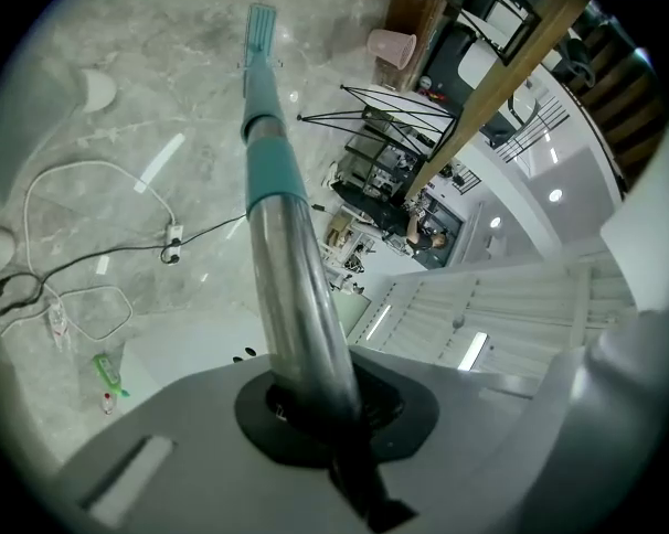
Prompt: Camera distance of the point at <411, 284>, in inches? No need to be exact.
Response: 192

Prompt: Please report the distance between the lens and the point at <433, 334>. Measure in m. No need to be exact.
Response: 2.89

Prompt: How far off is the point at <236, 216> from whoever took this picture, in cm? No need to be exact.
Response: 87

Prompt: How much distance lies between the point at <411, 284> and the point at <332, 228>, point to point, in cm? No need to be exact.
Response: 302

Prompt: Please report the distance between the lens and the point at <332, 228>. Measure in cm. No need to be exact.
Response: 366

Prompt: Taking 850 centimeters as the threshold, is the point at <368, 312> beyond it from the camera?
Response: No.

